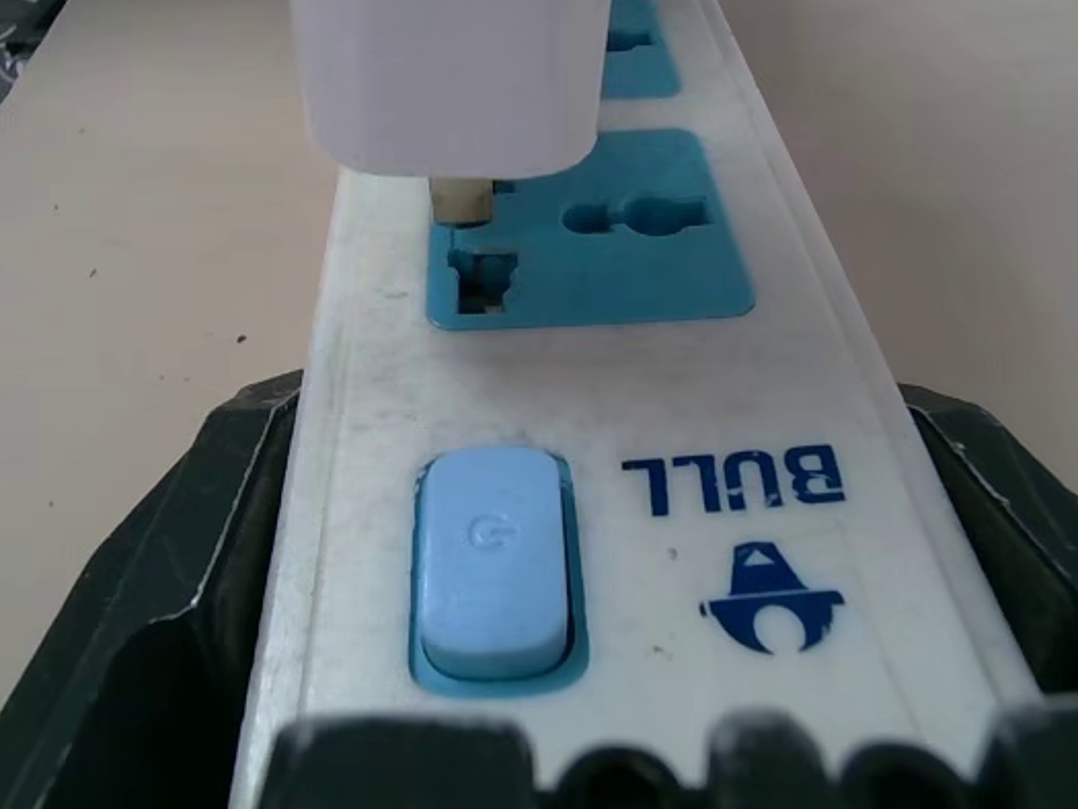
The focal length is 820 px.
To be in the horizontal centre of the wrist-camera image, the power strip would need to be nudged to the left.
The side of the image the power strip must move toward to reach the switch is the left.
